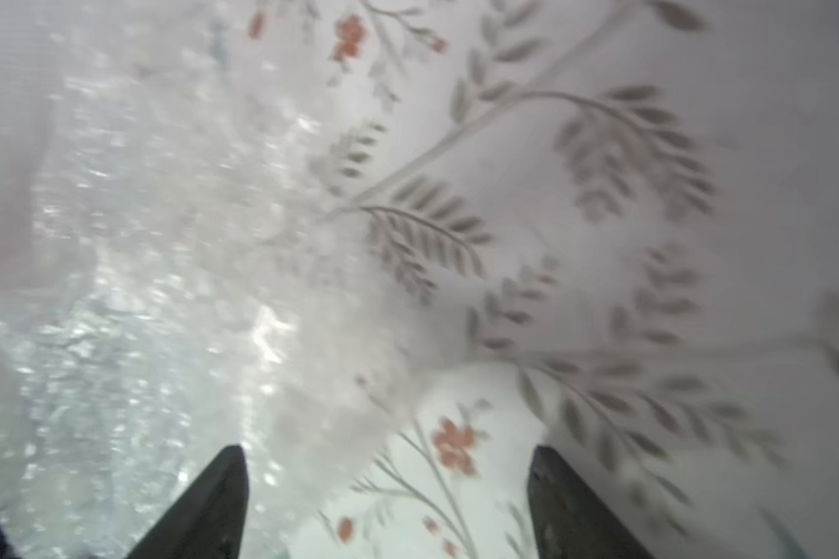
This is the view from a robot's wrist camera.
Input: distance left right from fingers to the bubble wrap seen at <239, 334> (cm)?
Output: 5.8 centimeters to the left
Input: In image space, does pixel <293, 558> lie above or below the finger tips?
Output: below
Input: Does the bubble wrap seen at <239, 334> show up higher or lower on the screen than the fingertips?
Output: higher
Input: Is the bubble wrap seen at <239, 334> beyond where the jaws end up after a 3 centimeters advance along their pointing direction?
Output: yes
